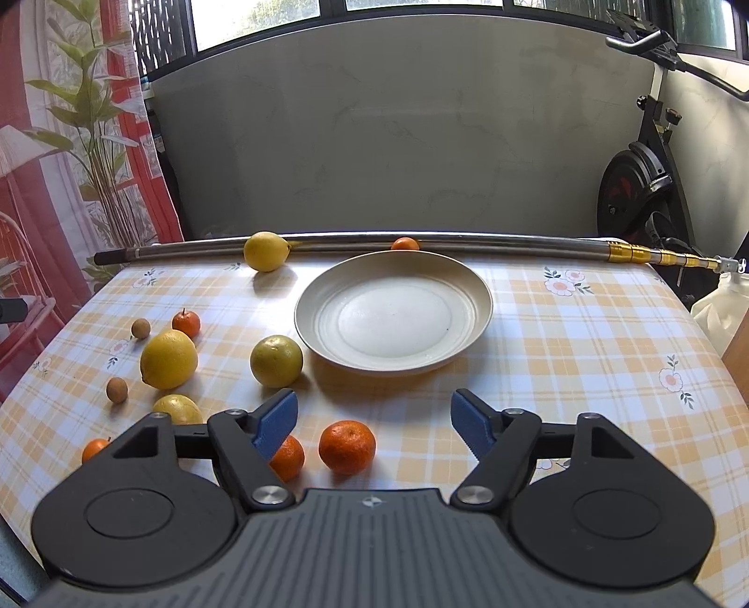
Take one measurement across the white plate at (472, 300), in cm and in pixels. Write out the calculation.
True size ≈ 19.2 cm
Edges: (294, 313), (492, 313)
Apparent size = 492 − 294 = 198 px
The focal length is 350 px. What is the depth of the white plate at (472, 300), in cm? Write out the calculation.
Distance = focal length × true size ÷ apparent size = 350 × 19.2 ÷ 198 = 33.9 cm
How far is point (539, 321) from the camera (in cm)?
33.1
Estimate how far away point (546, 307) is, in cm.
34.8
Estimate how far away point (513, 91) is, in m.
1.06
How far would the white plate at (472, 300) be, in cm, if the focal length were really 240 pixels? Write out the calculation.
Distance = focal length × true size ÷ apparent size = 240 × 19.2 ÷ 198 = 23.3 cm
